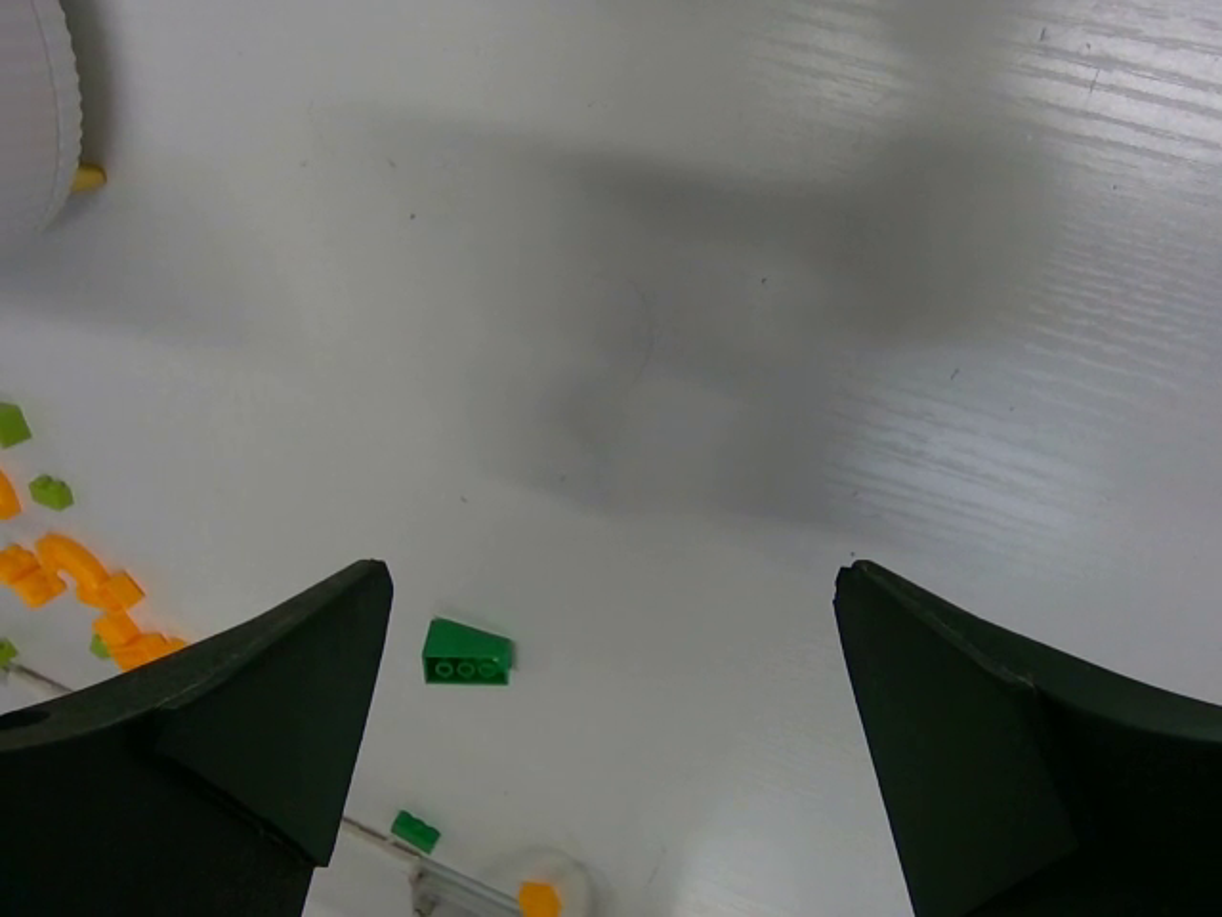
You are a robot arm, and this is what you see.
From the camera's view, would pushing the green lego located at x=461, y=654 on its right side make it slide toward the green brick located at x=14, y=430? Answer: Yes.
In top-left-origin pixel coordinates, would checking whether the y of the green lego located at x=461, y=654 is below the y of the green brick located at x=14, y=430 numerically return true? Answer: No.
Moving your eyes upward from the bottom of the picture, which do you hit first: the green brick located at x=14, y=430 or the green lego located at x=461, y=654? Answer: The green lego.
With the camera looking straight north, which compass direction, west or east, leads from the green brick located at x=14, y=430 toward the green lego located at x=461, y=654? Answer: East.
